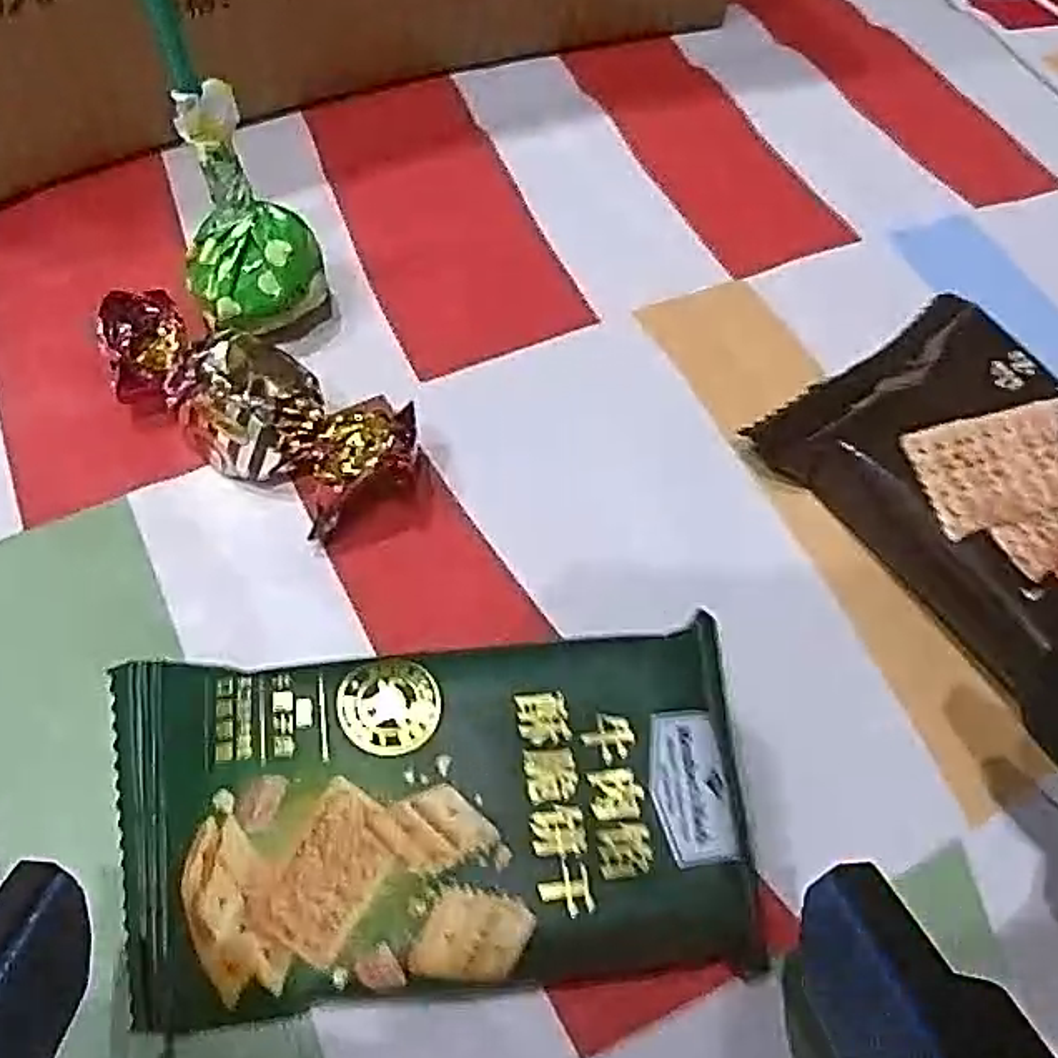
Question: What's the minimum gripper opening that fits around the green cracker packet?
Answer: 44 millimeters

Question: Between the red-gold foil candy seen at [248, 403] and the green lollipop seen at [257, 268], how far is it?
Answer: 29 millimeters

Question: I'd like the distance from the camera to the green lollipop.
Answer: 164 millimeters

